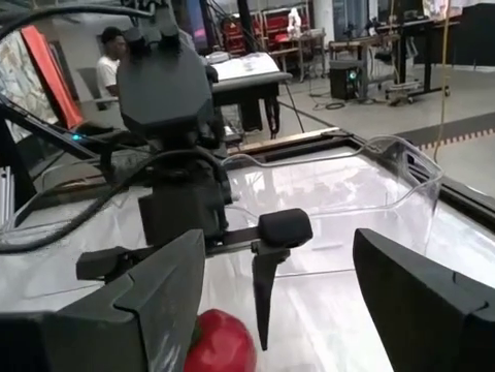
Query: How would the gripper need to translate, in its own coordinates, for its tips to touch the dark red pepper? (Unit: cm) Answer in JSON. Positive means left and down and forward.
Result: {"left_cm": 3.1, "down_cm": 14.3, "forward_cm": 9.3}
